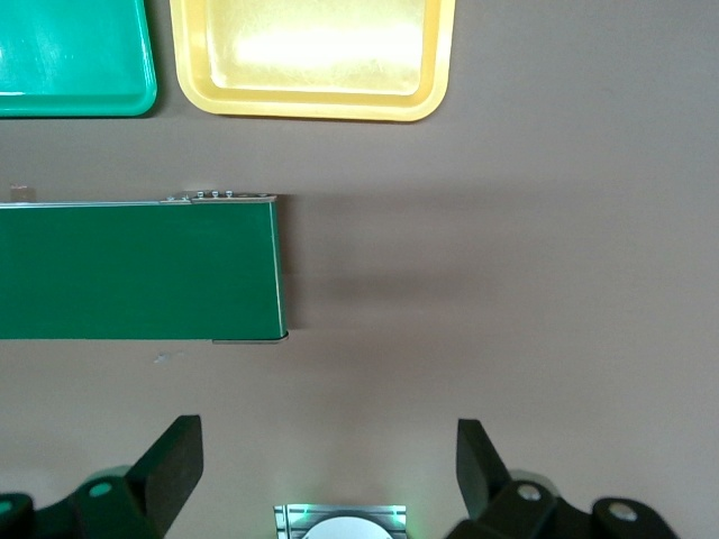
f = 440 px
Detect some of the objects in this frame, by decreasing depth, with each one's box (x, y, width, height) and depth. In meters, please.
green rectangular box: [0, 191, 288, 151]; 0.449 m
green tray: [0, 0, 157, 117]; 0.446 m
yellow tray: [171, 0, 284, 121]; 0.439 m

